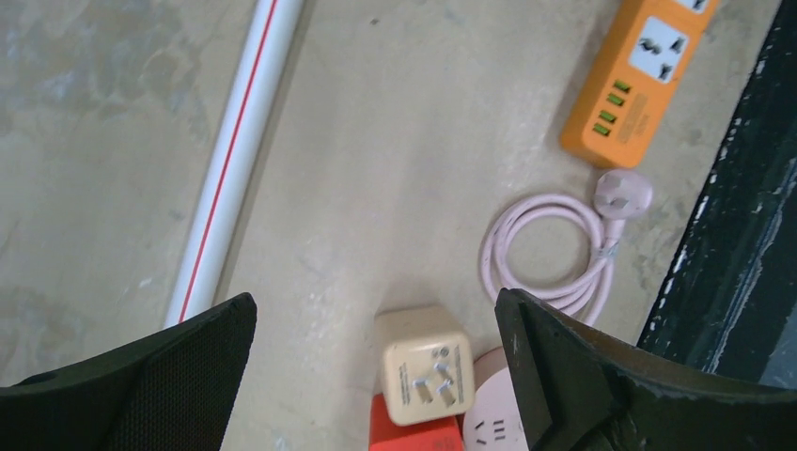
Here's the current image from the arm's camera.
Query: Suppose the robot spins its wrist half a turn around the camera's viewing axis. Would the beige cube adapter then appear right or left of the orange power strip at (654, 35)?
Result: right
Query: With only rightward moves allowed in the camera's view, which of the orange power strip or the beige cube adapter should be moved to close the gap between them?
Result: the beige cube adapter
